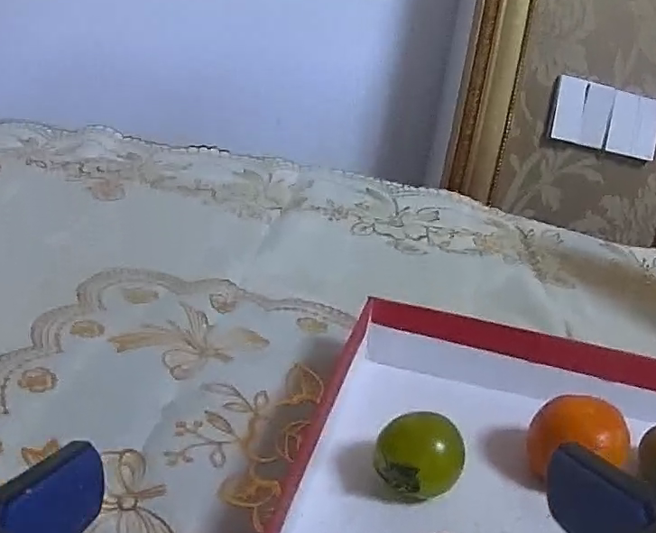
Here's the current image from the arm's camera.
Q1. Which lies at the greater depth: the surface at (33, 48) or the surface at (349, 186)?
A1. surface at (33, 48)

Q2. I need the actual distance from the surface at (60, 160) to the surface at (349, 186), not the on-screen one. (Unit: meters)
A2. 0.273

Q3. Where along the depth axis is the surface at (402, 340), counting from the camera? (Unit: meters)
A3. 0.340

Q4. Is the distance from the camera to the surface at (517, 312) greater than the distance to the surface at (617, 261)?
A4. nope

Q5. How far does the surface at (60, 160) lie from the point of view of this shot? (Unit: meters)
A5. 0.572

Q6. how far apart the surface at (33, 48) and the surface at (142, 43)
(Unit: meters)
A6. 0.168

